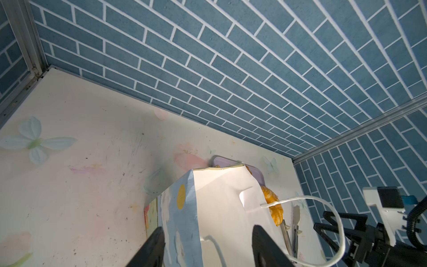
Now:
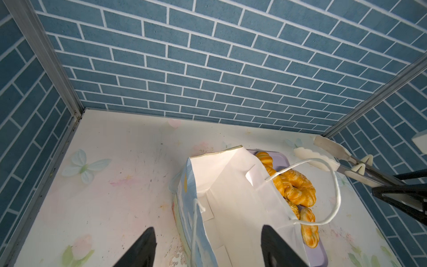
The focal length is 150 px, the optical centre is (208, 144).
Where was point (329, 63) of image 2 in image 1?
[317, 99]
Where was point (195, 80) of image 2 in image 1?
[194, 76]
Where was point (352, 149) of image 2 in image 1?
[313, 177]
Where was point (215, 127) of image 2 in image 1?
[202, 129]
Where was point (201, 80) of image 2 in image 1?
[201, 77]
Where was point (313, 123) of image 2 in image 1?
[288, 147]
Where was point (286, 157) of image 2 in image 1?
[262, 174]
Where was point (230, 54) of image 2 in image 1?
[237, 62]
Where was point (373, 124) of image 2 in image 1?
[334, 161]
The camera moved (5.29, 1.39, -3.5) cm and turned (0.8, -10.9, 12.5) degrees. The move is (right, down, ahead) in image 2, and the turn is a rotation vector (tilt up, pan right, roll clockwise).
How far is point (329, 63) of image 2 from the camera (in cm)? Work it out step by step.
In image 1: (317, 99)
Lens distortion: small, but non-square pixels can throw off triangulation
Estimated depth ≈ 53.9 cm
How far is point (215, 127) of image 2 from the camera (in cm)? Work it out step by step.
In image 1: (202, 129)
Lens distortion: small
Without the rotation = (202, 129) rotated by (-0.8, 10.9, -12.5) degrees = (228, 130)
Shift in x = 228 - 215 = 13 px
Pixels from centre = 228 - 208 = 20 px
Depth = (focal length · move right - pixels from centre · move ahead) / shift = (150 · 5.29 - 20 · (-3.5)) / 13 = (793.5 - (-70)) / 13 = 863.5 / 13 = 66.4 cm
